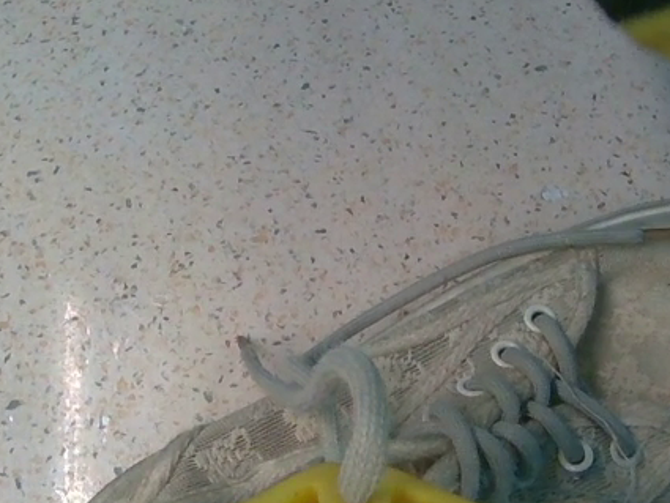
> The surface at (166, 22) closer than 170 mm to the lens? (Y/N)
N.
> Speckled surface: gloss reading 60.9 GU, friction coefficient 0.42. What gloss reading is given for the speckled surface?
The speckled surface has a gloss reading of 60.9 GU.
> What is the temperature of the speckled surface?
The photo doesn't show how warm or cold the speckled surface is, so I can't tell.
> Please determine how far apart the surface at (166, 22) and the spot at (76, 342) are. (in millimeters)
About 160 mm.
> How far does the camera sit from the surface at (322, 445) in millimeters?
About 156 mm.
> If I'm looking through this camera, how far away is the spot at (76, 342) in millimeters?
About 237 mm.
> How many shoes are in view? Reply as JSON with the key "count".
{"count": 1}
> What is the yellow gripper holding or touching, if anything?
a loop of shoelace
